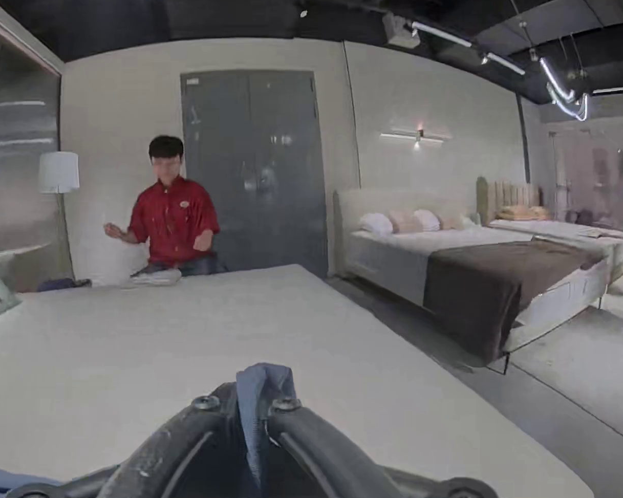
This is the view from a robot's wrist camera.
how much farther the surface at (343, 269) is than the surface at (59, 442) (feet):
9.5
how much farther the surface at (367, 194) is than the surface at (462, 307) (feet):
5.3
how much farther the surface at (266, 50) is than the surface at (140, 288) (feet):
5.3
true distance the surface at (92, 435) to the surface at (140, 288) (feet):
3.1
